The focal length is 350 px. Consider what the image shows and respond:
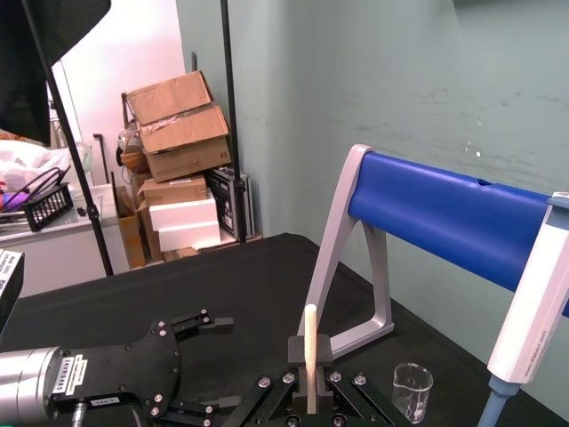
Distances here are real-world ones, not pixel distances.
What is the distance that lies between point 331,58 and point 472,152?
0.519 m

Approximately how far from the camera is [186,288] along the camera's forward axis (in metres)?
0.613

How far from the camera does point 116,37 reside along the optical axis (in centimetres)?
213.7

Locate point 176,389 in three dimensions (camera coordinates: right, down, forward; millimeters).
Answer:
(-95, 145, 296)

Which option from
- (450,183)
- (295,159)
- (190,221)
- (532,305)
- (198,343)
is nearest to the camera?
(532,305)

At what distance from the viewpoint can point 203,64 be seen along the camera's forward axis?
6.680 feet

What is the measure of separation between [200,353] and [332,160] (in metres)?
0.779

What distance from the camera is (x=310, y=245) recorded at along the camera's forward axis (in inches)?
29.93

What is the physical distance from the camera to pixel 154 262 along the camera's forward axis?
2153 mm

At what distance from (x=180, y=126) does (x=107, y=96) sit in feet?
3.160

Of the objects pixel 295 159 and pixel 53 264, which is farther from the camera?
pixel 295 159

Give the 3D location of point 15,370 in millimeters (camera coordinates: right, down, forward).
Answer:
(-211, 117, 269)

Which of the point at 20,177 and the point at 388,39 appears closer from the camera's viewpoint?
the point at 388,39

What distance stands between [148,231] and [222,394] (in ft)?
6.012

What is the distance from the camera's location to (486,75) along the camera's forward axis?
63.2 centimetres

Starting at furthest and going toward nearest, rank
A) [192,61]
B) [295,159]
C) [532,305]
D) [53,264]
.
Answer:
[192,61], [295,159], [53,264], [532,305]

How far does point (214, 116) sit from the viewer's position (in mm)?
1652

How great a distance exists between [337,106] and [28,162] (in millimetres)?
1032

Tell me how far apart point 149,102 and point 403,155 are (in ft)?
3.987

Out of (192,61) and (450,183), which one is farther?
(192,61)

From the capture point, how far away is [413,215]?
1.025ft

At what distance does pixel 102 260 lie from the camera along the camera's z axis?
1.059m

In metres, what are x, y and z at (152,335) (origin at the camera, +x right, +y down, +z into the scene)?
(-0.125, 0.108, 0.321)
